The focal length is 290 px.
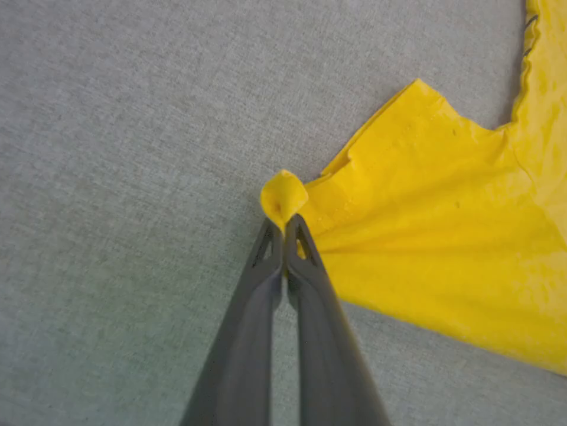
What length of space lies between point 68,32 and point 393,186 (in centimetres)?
14.6

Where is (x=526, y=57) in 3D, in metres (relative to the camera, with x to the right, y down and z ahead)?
(0.155, -0.099, 0.178)

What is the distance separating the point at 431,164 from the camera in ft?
0.46

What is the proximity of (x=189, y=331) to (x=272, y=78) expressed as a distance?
107mm

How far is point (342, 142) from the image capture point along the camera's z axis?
129 mm

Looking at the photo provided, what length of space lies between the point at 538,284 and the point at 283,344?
0.437 ft

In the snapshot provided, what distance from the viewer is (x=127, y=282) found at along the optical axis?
99 mm

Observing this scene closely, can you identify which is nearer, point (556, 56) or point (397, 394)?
point (397, 394)

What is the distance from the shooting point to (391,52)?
0.14m

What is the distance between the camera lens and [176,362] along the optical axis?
10.3 cm

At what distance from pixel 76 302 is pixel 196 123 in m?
0.08

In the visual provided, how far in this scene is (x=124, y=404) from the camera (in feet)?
0.32

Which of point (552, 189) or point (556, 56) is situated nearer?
point (552, 189)

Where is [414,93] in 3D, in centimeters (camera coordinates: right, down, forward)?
(6.4, -5.9, 14.0)

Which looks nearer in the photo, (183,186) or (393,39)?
(183,186)

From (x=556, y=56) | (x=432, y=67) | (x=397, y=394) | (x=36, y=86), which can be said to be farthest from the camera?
(x=556, y=56)

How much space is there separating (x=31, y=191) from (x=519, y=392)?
23.8 cm

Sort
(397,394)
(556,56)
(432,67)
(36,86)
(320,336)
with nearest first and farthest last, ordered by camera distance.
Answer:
(320,336)
(36,86)
(397,394)
(432,67)
(556,56)

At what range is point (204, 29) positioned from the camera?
0.12m

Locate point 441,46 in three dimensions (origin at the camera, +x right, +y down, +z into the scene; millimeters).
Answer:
(88, -93, 158)

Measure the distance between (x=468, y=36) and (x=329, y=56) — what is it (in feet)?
0.33

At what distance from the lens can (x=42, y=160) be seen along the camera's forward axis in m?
0.09

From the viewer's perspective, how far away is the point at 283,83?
0.12 meters
